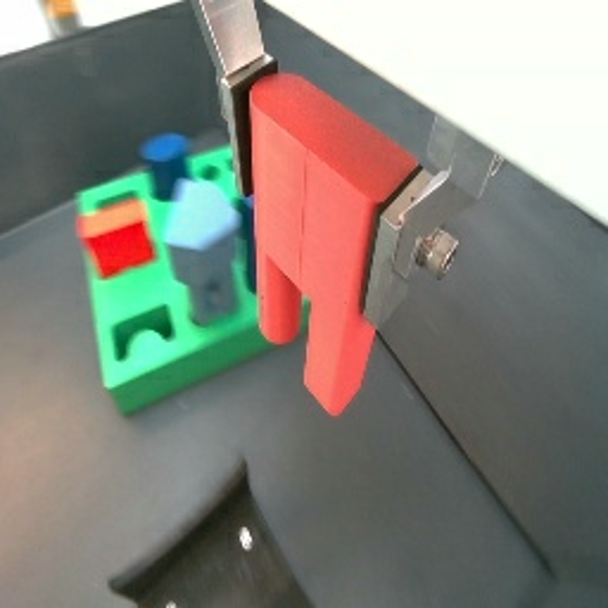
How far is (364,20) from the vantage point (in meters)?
0.081

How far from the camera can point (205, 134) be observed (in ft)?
2.046

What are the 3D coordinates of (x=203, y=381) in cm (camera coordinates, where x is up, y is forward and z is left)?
(-6.7, 42.6, 10.8)

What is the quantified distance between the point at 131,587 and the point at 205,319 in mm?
191

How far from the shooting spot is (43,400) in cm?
40.3

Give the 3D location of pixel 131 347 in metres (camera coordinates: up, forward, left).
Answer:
(-0.034, 0.383, 0.171)

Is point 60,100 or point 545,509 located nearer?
point 545,509

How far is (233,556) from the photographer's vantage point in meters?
0.341

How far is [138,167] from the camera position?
57.9 centimetres

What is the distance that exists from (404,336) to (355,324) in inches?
12.53

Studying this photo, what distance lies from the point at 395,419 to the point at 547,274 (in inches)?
7.47

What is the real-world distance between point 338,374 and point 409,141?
0.348 m

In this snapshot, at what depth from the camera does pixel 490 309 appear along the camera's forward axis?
0.388 meters

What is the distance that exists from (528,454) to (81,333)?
0.503m

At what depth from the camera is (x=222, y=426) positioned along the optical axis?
40.4 cm

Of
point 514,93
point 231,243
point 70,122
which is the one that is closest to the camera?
point 514,93

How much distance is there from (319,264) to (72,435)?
369mm

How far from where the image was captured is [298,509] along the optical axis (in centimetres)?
37.1

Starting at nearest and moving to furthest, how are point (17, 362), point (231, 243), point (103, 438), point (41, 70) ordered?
point (231, 243)
point (103, 438)
point (17, 362)
point (41, 70)

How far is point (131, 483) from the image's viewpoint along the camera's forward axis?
371mm

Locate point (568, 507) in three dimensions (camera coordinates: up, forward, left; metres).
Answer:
(-0.144, 0.348, -0.257)

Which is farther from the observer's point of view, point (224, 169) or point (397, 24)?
point (224, 169)

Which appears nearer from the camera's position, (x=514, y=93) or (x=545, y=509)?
(x=514, y=93)
